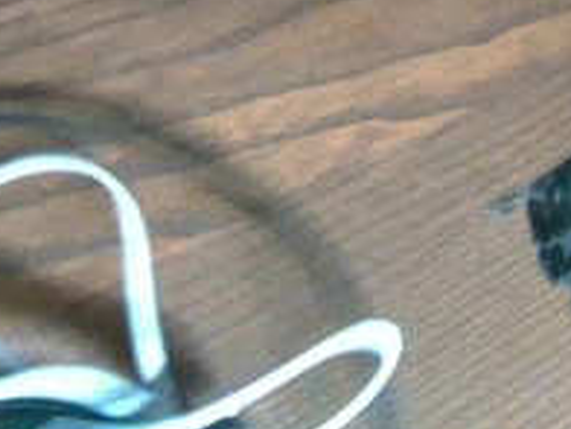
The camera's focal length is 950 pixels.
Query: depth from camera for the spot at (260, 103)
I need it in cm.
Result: 30.6 cm
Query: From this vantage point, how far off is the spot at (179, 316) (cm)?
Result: 28.4 cm
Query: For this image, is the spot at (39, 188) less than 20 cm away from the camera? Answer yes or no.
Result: no
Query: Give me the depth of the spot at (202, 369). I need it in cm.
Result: 28.3 cm
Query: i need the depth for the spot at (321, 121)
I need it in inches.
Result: 12.3 in
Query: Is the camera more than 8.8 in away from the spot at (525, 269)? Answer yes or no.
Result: yes
